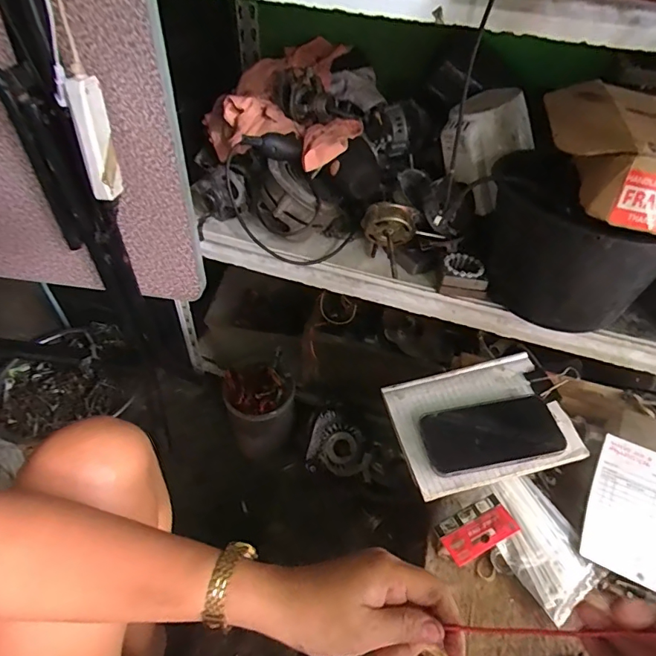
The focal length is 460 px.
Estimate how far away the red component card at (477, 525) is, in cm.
49.5
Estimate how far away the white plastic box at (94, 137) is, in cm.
54.7
